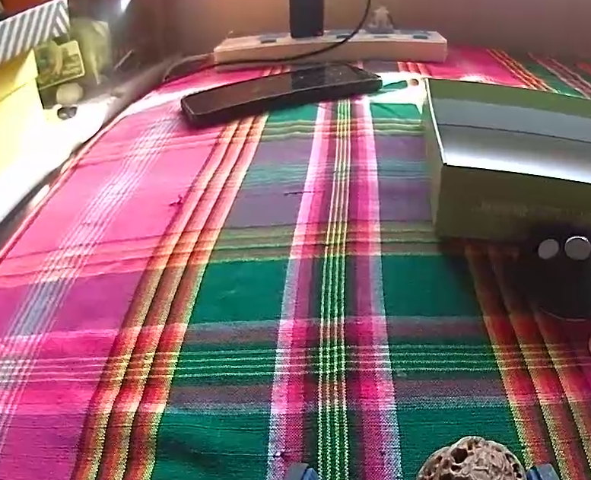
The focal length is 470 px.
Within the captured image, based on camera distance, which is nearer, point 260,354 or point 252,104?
point 260,354

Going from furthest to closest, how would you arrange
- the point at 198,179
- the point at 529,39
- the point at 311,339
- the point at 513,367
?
the point at 529,39 → the point at 198,179 → the point at 311,339 → the point at 513,367

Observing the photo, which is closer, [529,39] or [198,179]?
[198,179]

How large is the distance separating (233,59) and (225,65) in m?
0.011

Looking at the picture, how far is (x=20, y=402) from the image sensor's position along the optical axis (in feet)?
0.507

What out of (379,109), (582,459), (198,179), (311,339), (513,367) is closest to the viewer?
(582,459)

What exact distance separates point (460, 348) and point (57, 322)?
0.552ft

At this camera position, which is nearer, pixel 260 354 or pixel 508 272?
pixel 260 354

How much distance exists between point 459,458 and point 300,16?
0.499m

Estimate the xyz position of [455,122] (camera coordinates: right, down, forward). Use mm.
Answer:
(104, -84, 303)

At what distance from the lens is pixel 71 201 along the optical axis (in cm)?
28.2

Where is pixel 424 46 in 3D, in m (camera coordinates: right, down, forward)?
(0.125, -0.219, 0.473)

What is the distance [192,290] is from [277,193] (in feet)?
0.260

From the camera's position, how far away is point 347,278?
186 millimetres

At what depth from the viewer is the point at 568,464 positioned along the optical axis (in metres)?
0.107

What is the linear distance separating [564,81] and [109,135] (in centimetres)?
47.0

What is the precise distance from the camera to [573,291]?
0.151 meters

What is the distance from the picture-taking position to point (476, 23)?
582 millimetres

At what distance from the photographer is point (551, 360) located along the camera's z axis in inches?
5.48

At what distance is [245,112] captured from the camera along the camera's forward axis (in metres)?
0.353

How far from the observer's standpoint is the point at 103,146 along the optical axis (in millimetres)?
351

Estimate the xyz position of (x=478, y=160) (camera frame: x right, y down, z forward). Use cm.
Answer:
(10.4, -5.1, 26.1)

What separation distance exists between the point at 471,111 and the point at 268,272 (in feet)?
0.629
